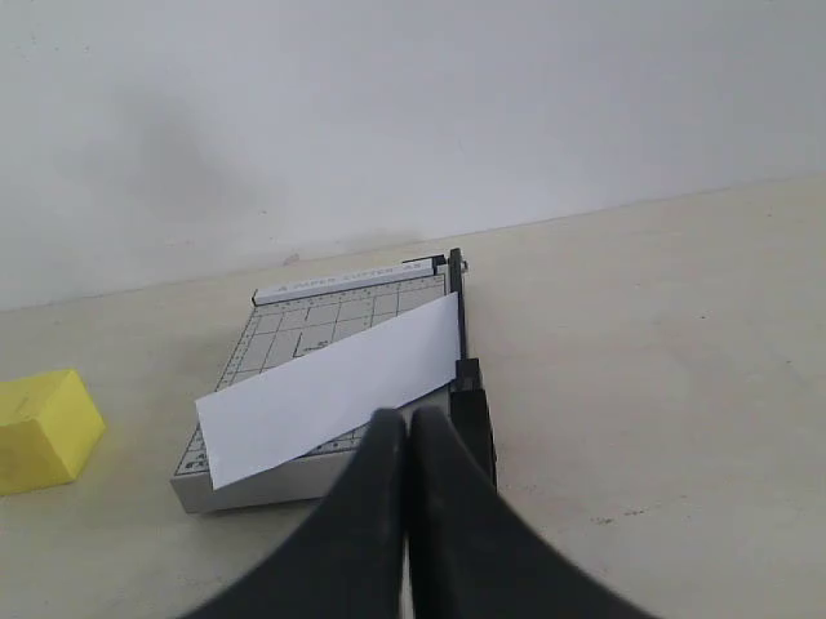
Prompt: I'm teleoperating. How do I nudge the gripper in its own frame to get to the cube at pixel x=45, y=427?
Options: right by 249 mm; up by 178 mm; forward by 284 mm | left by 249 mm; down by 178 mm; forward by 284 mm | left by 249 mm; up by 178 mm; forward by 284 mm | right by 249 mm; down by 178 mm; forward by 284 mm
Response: left by 249 mm; down by 178 mm; forward by 284 mm

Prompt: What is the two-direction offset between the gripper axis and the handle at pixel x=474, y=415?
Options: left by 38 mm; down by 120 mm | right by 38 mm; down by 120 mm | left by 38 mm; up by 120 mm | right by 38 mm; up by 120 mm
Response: right by 38 mm; down by 120 mm

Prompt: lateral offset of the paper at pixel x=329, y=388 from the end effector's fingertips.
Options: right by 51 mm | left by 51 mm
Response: left by 51 mm

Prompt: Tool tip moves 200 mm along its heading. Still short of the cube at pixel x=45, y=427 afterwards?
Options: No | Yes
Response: Yes

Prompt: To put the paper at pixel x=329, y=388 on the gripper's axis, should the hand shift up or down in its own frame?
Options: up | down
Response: down

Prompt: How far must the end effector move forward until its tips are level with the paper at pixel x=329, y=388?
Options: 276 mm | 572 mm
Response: 276 mm

